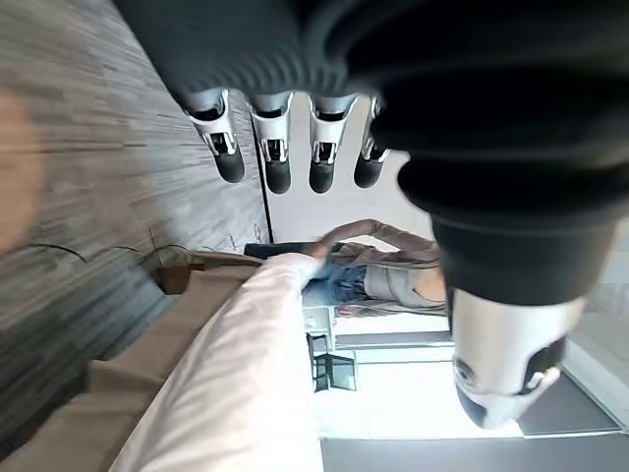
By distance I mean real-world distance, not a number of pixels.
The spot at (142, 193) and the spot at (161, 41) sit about 122.1 centimeters from each other.
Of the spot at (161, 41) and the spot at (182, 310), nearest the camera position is the spot at (161, 41).
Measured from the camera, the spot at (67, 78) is 81.8 centimeters away.
